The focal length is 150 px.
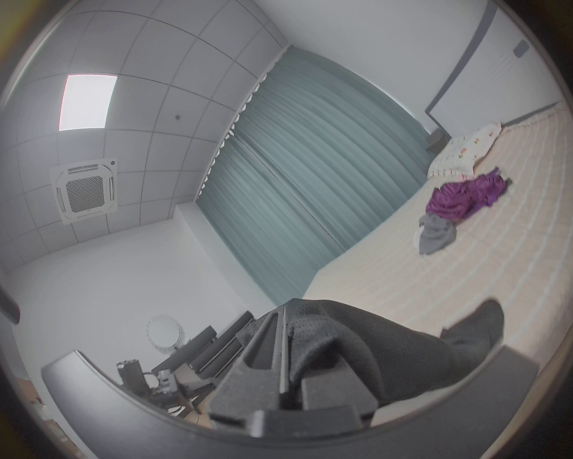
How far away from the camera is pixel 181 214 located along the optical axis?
2.608 meters

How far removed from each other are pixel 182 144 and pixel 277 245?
2.076 metres

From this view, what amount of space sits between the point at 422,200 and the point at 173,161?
301.3cm

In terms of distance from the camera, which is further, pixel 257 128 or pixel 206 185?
pixel 206 185

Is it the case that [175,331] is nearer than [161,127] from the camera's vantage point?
No

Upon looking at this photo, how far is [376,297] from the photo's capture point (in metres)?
0.548

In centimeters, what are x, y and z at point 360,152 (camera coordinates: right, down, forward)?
(83.1, -86.6, 152.4)

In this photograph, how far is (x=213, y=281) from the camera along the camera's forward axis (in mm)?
2530

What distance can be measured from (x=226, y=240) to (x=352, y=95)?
2.975m

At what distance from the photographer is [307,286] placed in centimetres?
226.9

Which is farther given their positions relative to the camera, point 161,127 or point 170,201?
point 170,201

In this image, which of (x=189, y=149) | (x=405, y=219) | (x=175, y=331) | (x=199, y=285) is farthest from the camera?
(x=199, y=285)

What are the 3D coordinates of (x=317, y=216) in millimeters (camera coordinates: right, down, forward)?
(406, -166, 1936)

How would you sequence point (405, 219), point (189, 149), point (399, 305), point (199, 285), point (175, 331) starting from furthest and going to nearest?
point (199, 285) → point (189, 149) → point (175, 331) → point (405, 219) → point (399, 305)

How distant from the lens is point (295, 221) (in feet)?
6.862

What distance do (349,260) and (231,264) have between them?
2129 mm

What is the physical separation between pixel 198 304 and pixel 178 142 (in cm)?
248.8

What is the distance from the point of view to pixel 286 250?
89.47 inches

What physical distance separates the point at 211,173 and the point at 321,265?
2510 mm

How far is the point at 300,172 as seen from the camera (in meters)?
1.892

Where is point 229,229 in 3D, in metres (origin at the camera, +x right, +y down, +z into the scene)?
(-1.036, -0.011, 2.720)

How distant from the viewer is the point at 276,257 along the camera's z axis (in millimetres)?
2391

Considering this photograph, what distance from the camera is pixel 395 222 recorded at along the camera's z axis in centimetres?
104.8
